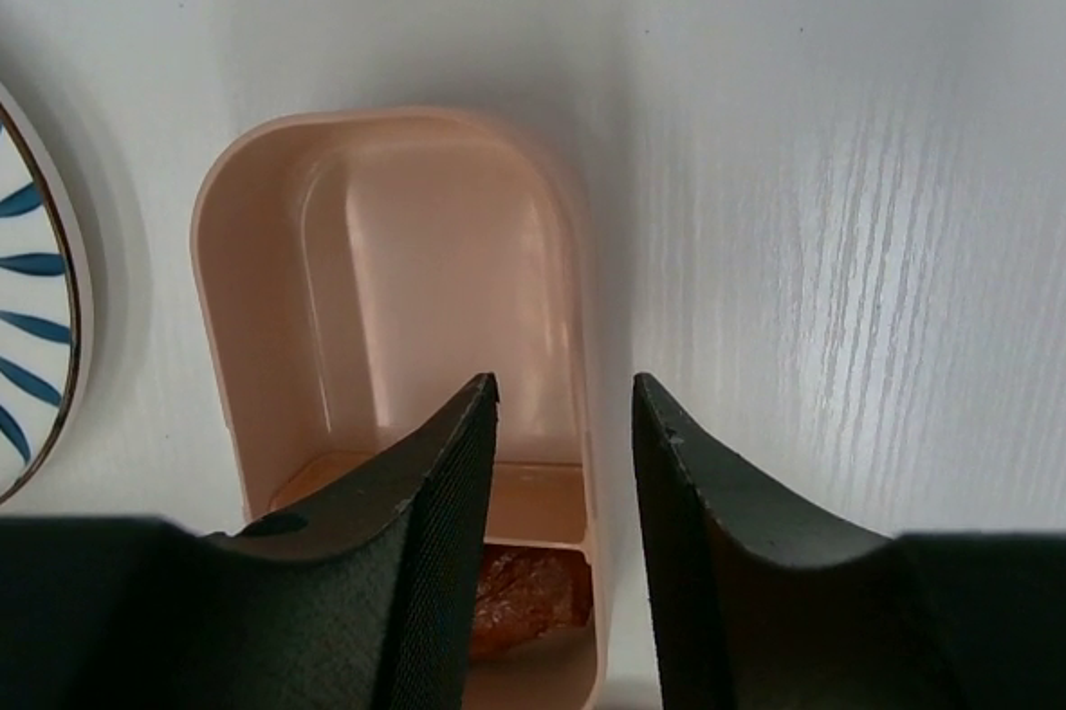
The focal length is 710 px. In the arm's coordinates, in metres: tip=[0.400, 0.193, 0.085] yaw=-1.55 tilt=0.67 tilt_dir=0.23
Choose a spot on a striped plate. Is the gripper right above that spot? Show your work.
Striped plate: at (45, 291)
Going straight down, the gripper lands at: (595, 310)
Offset right in the image: about -0.183 m
Offset up in the image: about -0.002 m
Image right, in the arm's axes = (cos(yaw), sin(yaw)) = (cos(-1.55), sin(-1.55)) = (0.021, -1.000)
Image up, in the arm's axes = (-sin(yaw), cos(yaw)) = (1.000, 0.021)
Move = offset right * image right + offset up * image up = -0.183 * (0.021, -1.000) + (-0.002) * (1.000, 0.021) = (-0.006, 0.183) m
Target = tip + move = (0.400, 0.193) + (-0.006, 0.183) = (0.394, 0.376) m
Length of the move = sqrt((-0.006)^2 + 0.183^2) = 0.183 m
Lined up (within 0.02 m)? 0.183 >= 0.02, so no
